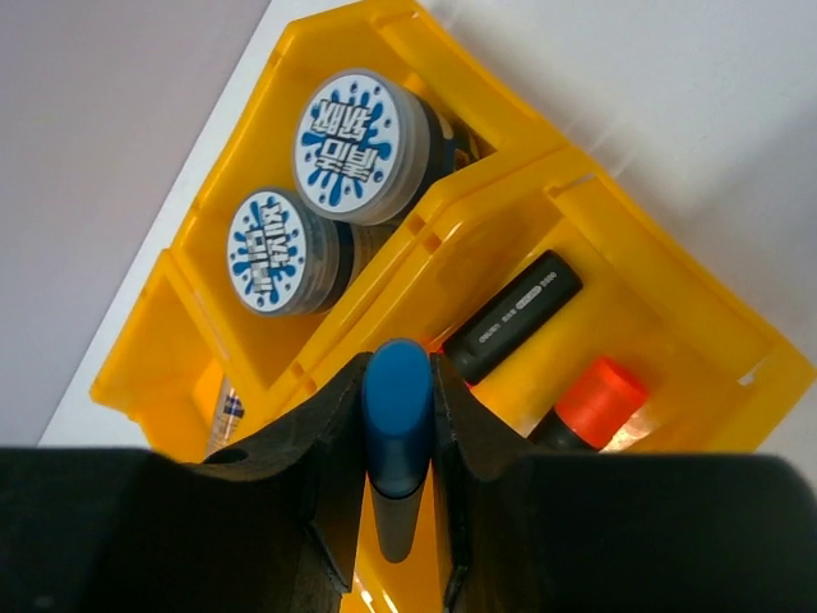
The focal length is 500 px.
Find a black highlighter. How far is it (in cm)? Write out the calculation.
Location: (511, 318)
Opposite edges: (494, 298), (529, 335)
Span in pixels = sqrt((529 - 494)^2 + (335 - 298)^2) = 51 px
Real span ≈ 2.4 cm
Depth = focal length * real span / span in pixels = 500 * 2.4 / 51 = 23.5 cm
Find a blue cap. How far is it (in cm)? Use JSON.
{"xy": [397, 414], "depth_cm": 11.5}
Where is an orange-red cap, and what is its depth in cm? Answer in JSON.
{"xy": [600, 397], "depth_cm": 21.0}
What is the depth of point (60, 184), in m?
0.350
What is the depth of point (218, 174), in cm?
25.3
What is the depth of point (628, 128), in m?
0.217
